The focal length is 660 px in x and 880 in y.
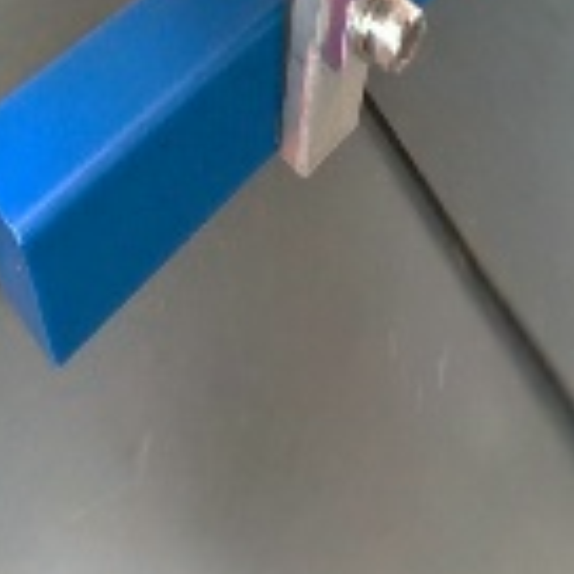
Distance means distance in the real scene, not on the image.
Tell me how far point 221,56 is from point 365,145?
0.26 meters

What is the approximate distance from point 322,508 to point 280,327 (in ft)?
0.22

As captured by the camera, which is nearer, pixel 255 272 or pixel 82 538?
pixel 82 538

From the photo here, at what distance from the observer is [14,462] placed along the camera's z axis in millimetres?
284

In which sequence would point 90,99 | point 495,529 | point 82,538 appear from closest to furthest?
1. point 90,99
2. point 82,538
3. point 495,529

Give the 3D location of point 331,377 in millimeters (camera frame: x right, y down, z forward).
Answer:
(20, 31, 315)

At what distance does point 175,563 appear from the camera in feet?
0.91

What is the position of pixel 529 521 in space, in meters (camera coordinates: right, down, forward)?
(0.104, 0.075, 0.299)

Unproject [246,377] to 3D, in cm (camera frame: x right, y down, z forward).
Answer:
(-1.9, 3.1, 31.0)

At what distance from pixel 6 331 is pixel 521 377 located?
0.24 metres

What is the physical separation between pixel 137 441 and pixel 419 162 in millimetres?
179

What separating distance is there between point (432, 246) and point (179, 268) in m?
0.13

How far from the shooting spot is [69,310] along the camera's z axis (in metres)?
0.11

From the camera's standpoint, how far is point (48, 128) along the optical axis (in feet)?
0.34

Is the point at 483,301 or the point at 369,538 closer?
the point at 369,538

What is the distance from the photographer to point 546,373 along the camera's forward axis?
0.33 meters

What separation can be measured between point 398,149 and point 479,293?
0.07m

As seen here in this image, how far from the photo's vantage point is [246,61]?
0.392 feet

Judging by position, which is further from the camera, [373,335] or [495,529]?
[373,335]

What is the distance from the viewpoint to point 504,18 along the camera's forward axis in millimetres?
331

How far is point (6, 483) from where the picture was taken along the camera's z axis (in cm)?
28.0

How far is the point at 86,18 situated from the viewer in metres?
0.30

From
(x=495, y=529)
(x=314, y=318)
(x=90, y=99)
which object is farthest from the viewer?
(x=314, y=318)
